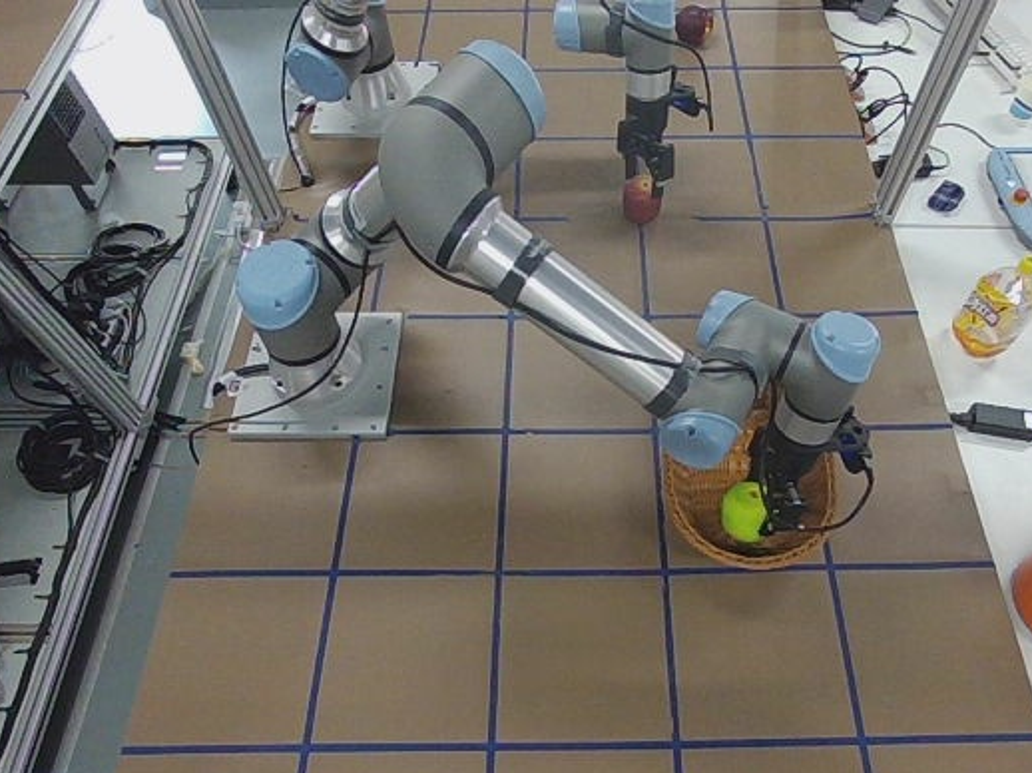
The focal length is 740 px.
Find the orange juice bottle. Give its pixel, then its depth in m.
(999, 311), 1.262 m
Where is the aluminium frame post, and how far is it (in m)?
(961, 44), 1.106 m
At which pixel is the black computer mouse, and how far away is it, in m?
(949, 196), 1.533 m
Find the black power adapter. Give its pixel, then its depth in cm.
(999, 421), 125.6 cm
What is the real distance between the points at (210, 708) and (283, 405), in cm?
47.1
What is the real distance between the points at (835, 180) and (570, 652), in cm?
108.7
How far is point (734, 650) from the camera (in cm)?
100.6
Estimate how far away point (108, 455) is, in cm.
191.8
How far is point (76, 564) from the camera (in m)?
1.78
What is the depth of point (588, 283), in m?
0.76
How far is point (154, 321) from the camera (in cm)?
215.9
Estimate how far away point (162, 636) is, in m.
1.02
